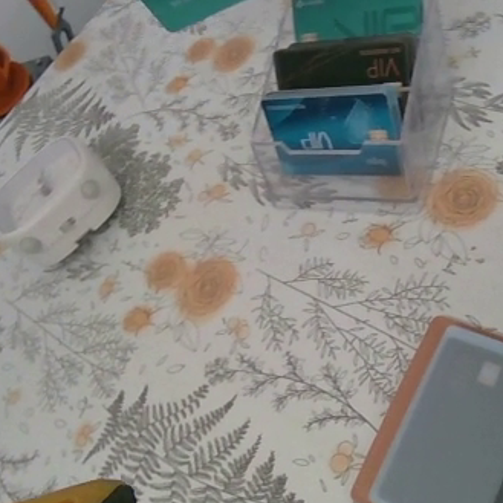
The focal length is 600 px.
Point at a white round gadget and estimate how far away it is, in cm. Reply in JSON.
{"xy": [64, 191], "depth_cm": 42.7}
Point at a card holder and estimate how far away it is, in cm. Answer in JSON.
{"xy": [468, 447], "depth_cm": 27.7}
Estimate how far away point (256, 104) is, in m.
0.463
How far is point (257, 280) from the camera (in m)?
0.384
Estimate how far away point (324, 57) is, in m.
0.364
